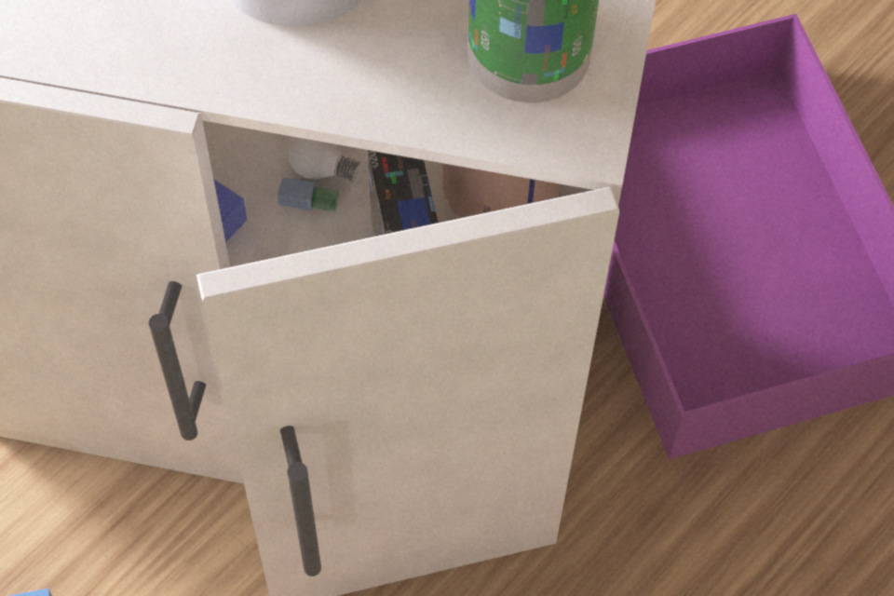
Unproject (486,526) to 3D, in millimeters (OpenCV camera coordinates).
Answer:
(26, 151, 1152)

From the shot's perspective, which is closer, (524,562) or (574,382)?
(574,382)

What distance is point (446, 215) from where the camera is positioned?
1.081m

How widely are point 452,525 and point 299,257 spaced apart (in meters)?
0.370

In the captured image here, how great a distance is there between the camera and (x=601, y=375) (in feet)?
4.205

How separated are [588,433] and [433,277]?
448 mm

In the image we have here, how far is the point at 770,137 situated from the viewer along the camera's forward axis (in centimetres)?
138.2

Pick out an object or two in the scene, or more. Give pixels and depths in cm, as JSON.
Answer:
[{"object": "bulb", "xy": [322, 160], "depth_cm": 106.9}]

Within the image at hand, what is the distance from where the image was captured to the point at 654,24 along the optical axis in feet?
4.718

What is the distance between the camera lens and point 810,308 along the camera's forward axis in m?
1.308

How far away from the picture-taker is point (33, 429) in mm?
1225

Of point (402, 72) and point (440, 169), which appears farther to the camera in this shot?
point (440, 169)

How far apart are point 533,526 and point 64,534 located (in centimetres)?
32.8

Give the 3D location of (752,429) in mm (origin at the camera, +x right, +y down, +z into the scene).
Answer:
(219, 95, 1250)

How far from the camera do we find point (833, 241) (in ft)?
4.384

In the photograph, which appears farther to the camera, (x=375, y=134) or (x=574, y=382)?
(x=574, y=382)

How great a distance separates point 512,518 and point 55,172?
16.05 inches

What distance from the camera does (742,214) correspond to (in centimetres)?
134.7
